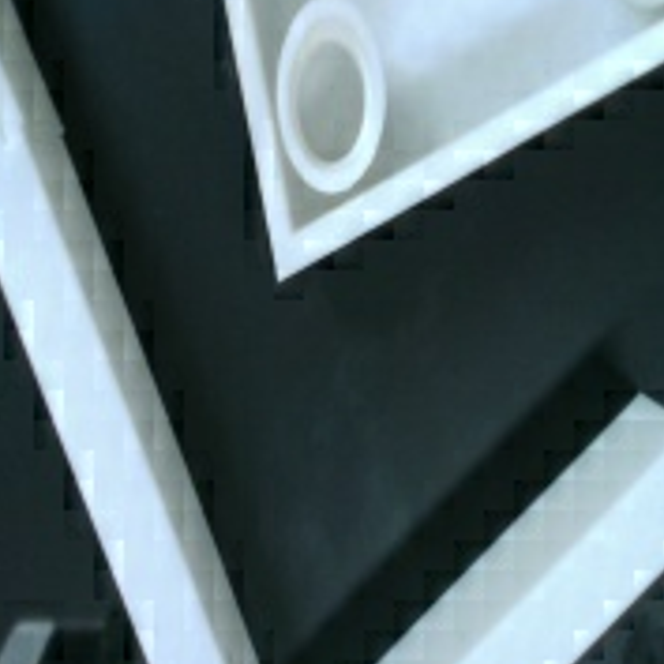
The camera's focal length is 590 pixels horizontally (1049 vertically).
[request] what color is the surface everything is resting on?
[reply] very dark, almost black
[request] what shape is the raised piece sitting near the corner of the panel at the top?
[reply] it's a round ring with an open middle.
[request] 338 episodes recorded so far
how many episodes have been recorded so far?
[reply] 338 episodes
[request] From the camera, how far is the round socket seen at (320,91) in meters?
[reply] 0.203 m.
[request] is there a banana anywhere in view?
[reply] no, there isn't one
